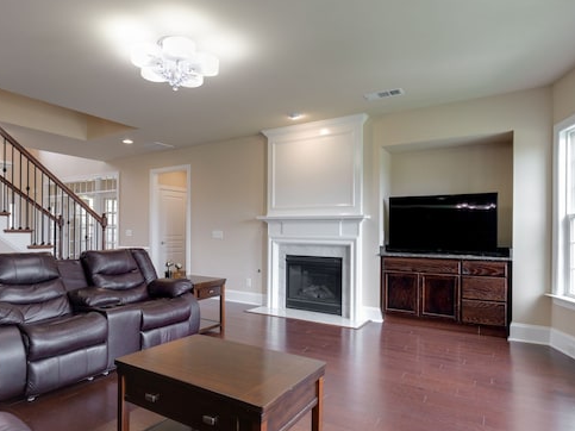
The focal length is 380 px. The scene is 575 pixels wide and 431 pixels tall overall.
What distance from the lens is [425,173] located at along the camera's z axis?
552 cm

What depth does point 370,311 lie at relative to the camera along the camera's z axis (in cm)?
520

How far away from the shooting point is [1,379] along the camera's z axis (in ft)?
7.55

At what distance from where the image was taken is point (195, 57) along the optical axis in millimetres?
3040

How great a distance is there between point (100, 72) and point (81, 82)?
0.41 metres

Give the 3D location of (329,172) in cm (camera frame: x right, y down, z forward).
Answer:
(56, -60, 537)

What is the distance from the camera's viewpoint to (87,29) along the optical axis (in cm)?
286

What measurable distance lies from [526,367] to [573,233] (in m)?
1.47

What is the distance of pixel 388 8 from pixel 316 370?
2.43 meters

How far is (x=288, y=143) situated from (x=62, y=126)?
360 cm

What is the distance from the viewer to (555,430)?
2424mm

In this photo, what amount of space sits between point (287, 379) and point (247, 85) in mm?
3143

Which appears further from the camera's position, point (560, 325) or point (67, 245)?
point (67, 245)

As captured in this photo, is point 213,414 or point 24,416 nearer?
point 213,414

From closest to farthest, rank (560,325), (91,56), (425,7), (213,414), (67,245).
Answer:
(213,414) → (425,7) → (91,56) → (560,325) → (67,245)

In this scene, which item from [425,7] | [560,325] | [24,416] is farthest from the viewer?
[560,325]

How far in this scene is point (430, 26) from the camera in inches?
118

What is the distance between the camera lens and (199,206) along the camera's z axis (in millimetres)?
6709

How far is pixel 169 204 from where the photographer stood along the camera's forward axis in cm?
766

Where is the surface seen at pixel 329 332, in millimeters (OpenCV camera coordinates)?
(484, 1401, 4551)

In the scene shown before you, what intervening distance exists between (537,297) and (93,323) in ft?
14.7

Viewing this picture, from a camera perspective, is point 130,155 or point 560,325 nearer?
point 560,325

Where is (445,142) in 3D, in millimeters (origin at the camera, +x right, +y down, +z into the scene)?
(1969, -914, 4998)
